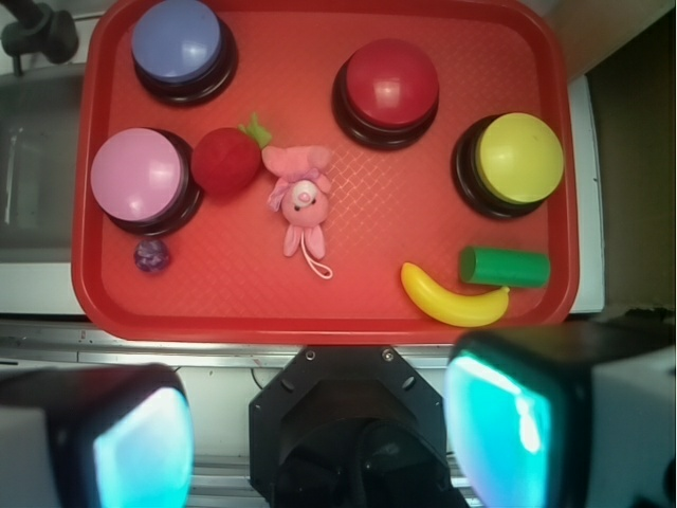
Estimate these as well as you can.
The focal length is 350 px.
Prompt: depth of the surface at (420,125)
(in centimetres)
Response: 26.9

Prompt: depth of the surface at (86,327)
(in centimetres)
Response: 27.8

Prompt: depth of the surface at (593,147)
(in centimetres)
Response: 30.3

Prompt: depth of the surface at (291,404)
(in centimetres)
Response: 25.2

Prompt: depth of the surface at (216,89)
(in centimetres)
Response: 27.9

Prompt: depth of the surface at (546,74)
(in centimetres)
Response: 29.0

